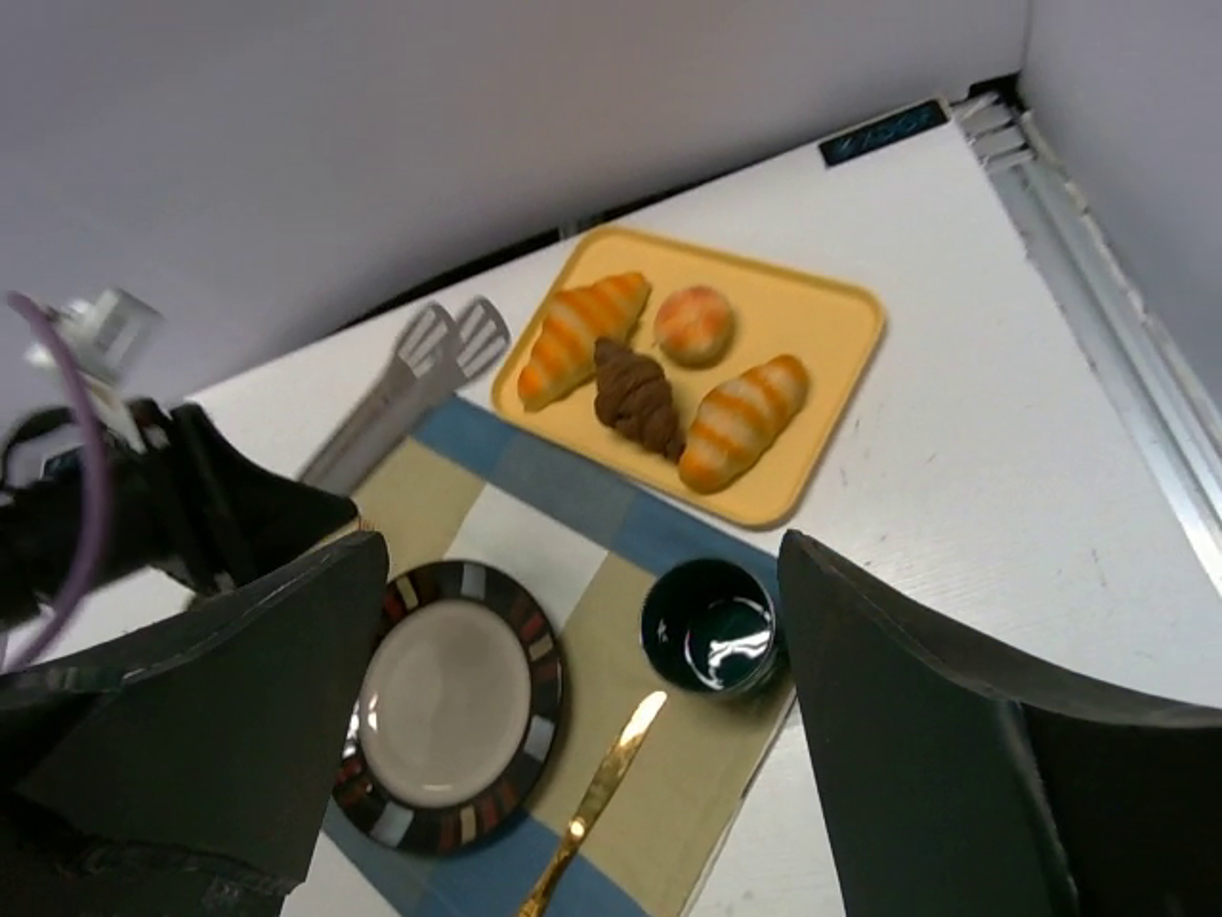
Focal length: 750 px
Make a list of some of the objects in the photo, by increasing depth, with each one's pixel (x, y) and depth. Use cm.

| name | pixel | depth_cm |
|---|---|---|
| gold knife | [613, 767] | 53.8 |
| dark green cup | [709, 627] | 54.0 |
| orange striped bread | [739, 419] | 56.9 |
| brown croissant | [634, 400] | 58.6 |
| round plate | [455, 719] | 58.8 |
| yellow tray | [833, 327] | 60.8 |
| striped placemat | [587, 541] | 61.3 |
| round bread bun | [694, 325] | 61.7 |
| orange striped bread | [562, 356] | 65.1 |

